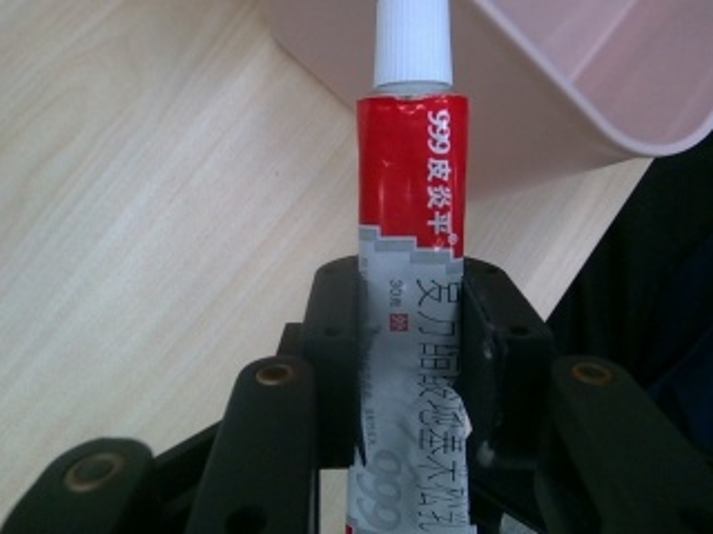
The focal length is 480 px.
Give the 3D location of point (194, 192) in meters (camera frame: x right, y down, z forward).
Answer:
(-0.076, -0.035, 0.227)

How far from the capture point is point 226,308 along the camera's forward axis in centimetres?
23.0

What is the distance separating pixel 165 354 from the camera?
224 millimetres

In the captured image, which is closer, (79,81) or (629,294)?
(79,81)

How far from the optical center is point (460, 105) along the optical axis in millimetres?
89

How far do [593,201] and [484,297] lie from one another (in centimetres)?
21.7

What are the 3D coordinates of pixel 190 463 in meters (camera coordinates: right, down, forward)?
(-0.023, 0.027, 0.067)

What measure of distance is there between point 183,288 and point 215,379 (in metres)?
0.046

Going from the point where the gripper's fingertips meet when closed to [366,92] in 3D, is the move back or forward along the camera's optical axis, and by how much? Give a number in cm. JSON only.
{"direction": "forward", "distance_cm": 10.1}

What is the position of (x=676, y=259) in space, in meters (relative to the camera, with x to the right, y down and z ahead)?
(0.237, -0.006, 0.354)

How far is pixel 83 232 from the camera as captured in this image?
21.7cm

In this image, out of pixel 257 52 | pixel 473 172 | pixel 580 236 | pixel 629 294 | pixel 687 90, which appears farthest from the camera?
pixel 629 294

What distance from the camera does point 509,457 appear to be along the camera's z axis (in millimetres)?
78

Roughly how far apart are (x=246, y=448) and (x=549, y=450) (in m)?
0.045

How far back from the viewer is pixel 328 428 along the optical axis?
0.077 meters

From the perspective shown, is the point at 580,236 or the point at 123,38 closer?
the point at 123,38

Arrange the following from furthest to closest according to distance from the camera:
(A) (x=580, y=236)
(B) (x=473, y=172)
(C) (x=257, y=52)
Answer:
(A) (x=580, y=236) > (C) (x=257, y=52) > (B) (x=473, y=172)

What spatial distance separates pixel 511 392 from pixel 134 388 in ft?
0.641

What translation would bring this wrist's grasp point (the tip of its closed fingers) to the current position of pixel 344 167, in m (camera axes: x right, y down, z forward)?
(-0.017, -0.056, 0.130)

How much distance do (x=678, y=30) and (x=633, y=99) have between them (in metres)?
0.044

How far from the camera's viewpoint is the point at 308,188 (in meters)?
0.239

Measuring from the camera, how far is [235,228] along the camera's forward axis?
9.10 inches

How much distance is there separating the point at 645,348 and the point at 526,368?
0.336 metres

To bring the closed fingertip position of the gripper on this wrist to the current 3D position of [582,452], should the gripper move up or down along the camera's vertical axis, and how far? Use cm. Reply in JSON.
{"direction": "down", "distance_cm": 1.7}

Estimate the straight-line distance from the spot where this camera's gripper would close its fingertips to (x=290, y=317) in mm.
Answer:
132

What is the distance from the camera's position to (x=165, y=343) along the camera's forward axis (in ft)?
0.734

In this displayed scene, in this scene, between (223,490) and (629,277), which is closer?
(223,490)
